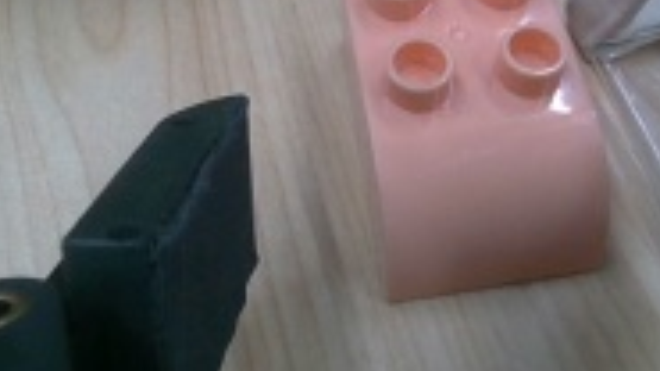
Can you measure the spot at pixel (454, 333) to the spot at pixel (640, 8)? Use mm. Roughly is fine.
58

Find the distance between the spot at pixel (297, 272) and the camera. Use mm. Roughly is fine.
116

Estimate, in the real 3D scene, the distance from the spot at pixel (297, 272) to the spot at pixel (604, 369). Use mm. Roughly is fine.
45

